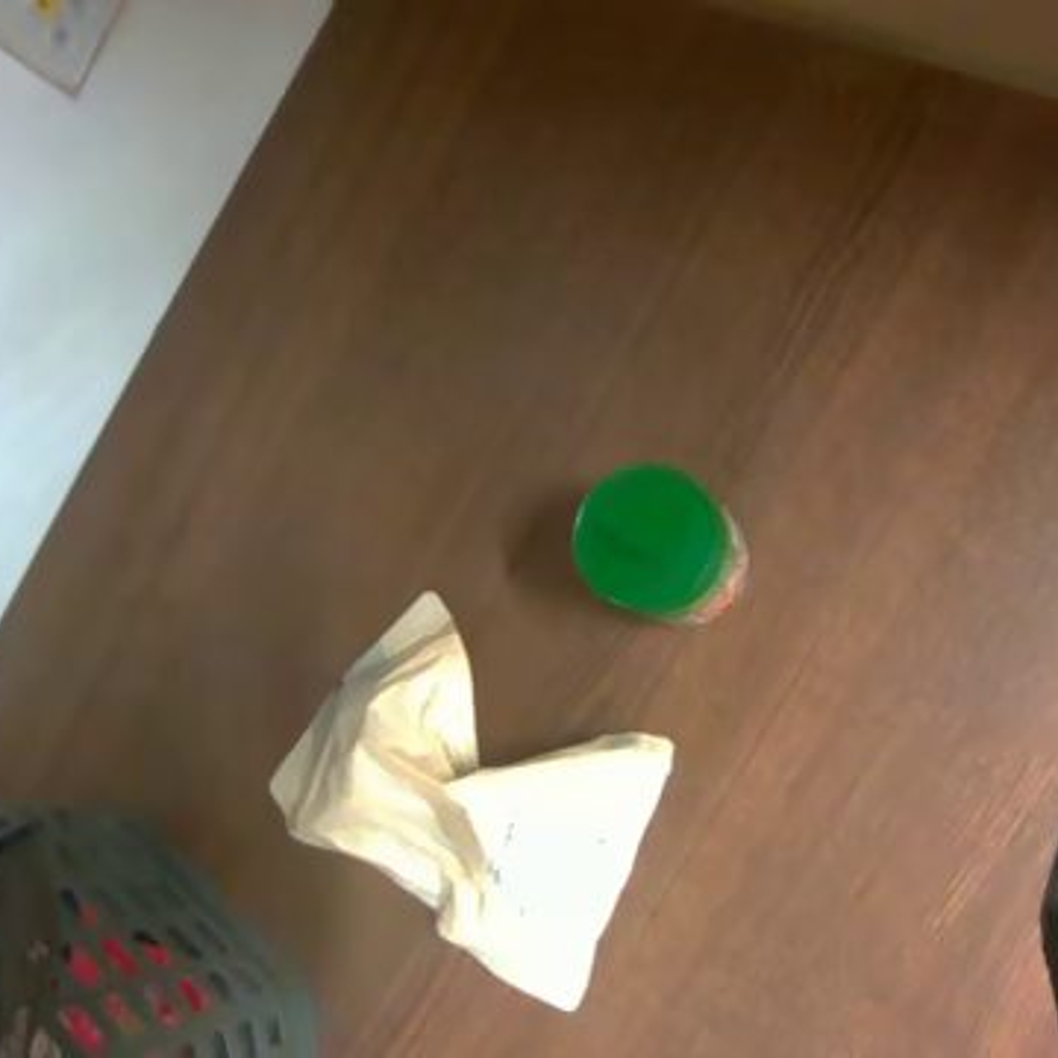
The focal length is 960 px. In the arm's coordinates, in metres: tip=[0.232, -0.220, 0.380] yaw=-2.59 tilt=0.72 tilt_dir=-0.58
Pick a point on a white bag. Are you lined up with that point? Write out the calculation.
White bag: pixel (504, 841)
Spot straight below the gripper: (852, 761)
Offset right in the picture: about -0.158 m
Offset up in the picture: about -0.038 m
Picture right, in the arm's axes = (cos(yaw), sin(yaw)) = (cos(-2.59), sin(-2.59)) = (-0.852, -0.524)
Picture up, in the arm's axes = (-sin(yaw), cos(yaw)) = (0.524, -0.852)
Move = offset right * picture right + offset up * picture up = -0.158 * (-0.852, -0.524) + (-0.038) * (0.524, -0.852) = (0.115, 0.115) m
New position = tip + move = (0.232, -0.220) + (0.115, 0.115) = (0.347, -0.105) m
Length of the move = sqrt(0.115^2 + 0.115^2) = 0.163 m
Lined up (within 0.02 m)? 0.163 >= 0.02, so no
